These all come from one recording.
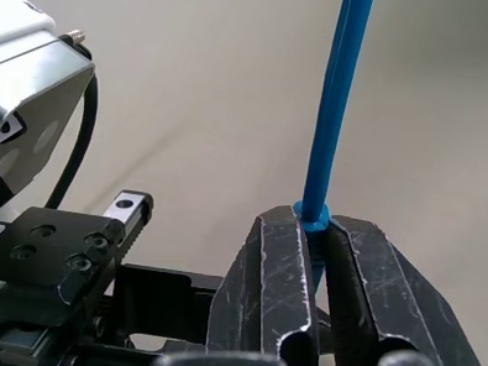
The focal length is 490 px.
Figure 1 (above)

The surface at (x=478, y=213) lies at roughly 15 centimetres from the camera.
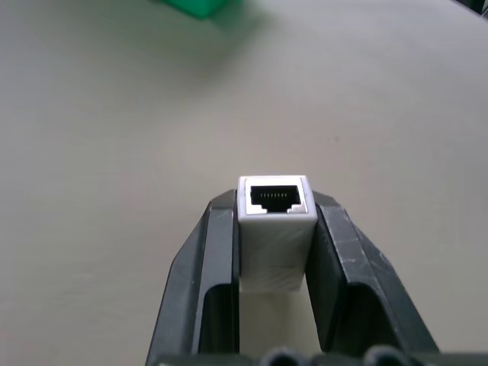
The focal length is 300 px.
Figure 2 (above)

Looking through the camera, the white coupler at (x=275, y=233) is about 8 centimetres away.
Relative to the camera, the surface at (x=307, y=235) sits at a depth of 8 centimetres.
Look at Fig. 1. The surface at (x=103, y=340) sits 14 centimetres from the camera.
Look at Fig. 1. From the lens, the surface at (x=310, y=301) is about 7 centimetres away.
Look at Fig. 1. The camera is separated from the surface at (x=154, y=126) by 26 centimetres.
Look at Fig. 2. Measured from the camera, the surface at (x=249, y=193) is 8 centimetres away.
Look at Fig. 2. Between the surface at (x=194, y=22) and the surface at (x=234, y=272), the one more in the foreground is the surface at (x=234, y=272).
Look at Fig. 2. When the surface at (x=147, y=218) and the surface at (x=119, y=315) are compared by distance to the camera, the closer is the surface at (x=119, y=315).
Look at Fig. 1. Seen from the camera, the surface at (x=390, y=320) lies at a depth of 6 centimetres.
